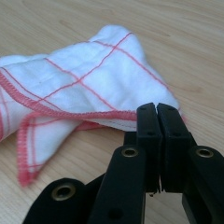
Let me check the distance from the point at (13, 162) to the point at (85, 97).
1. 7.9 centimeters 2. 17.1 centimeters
1

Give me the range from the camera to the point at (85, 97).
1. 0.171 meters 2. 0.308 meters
1

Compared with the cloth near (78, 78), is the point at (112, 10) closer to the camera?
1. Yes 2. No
2

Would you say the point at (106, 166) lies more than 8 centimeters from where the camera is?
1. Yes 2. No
1

